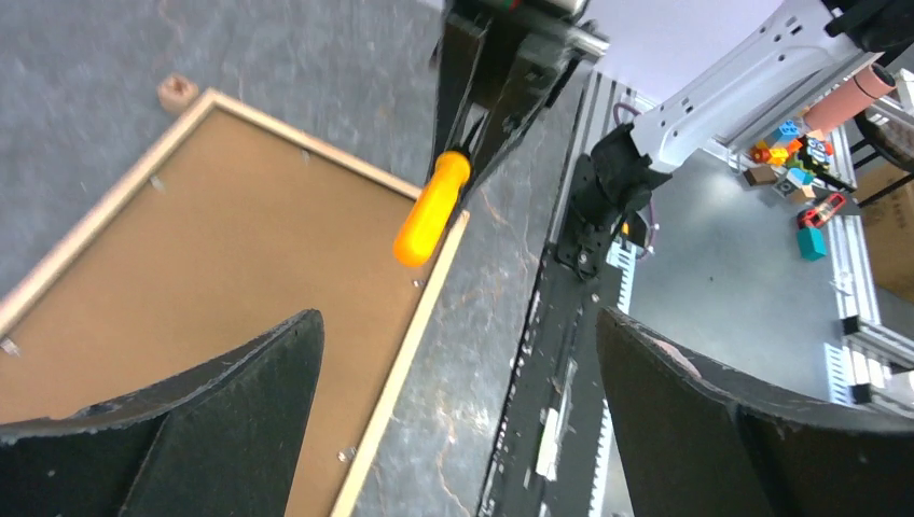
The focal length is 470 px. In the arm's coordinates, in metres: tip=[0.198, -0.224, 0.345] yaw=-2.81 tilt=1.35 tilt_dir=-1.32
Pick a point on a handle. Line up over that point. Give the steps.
Handle: at (420, 234)
Where the gripper would land: (351, 430)
Gap right in the picture: about -0.005 m (measured in the arm's xy plane; from this camera angle, the point appears right of the landing spot)
Gap up in the picture: about 0.050 m
Picture right, in the arm's axes = (cos(yaw), sin(yaw)) = (cos(-2.81), sin(-2.81)) = (-0.946, -0.326)
Picture up, in the arm's axes = (-sin(yaw), cos(yaw)) = (0.326, -0.946)
Move = gap right * picture right + gap up * picture up = -0.005 * (-0.946, -0.326) + 0.050 * (0.326, -0.946) = (0.021, -0.046) m
Target = tip + move = (0.198, -0.224) + (0.021, -0.046) = (0.219, -0.270) m
Length of the move = sqrt(0.021^2 + (-0.046)^2) = 0.051 m
Lined up before the move (within 0.02 m)? 0.051 >= 0.02, so no
